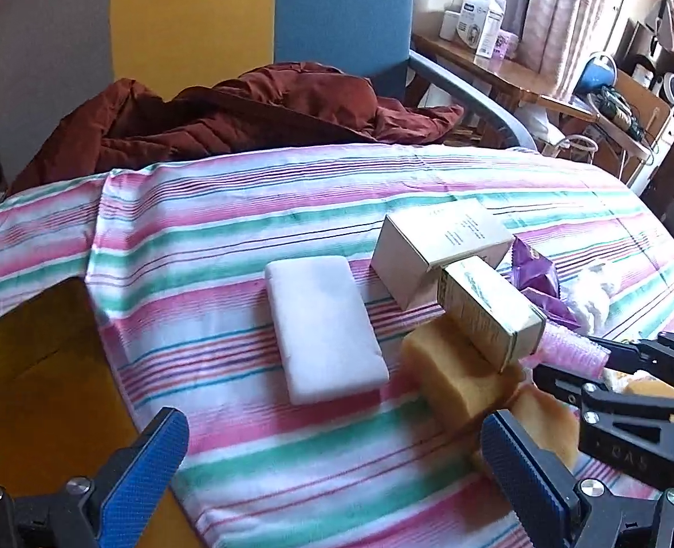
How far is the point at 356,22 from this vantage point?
718 millimetres

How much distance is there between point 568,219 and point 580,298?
0.195m

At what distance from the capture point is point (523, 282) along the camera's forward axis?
25.9 centimetres

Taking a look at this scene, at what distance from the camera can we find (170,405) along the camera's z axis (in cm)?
17.5

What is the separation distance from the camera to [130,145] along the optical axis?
37.9cm

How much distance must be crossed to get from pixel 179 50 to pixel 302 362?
0.781 m

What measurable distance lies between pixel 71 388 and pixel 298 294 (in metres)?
0.164

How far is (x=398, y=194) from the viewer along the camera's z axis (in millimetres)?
342

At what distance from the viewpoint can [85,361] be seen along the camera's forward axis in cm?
18.2

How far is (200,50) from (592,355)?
0.865 meters

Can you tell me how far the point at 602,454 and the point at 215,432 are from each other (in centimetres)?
19.5

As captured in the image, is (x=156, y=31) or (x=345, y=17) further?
(x=345, y=17)

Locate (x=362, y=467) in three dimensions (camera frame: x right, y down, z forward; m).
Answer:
(0.014, 0.105, 0.171)

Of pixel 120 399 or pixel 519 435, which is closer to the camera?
pixel 519 435

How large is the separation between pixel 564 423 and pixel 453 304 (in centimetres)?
10.5

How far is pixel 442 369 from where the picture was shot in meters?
0.183

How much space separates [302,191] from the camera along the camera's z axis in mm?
322

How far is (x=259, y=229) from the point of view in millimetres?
281

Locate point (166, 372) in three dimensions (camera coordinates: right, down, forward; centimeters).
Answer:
(-10.3, 5.7, 18.8)

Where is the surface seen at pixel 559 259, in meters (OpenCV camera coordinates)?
(0.239, -0.021, 0.326)

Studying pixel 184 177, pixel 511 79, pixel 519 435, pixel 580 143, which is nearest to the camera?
pixel 519 435

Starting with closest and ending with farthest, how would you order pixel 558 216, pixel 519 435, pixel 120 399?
pixel 519 435, pixel 120 399, pixel 558 216

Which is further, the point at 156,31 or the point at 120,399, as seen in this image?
the point at 156,31
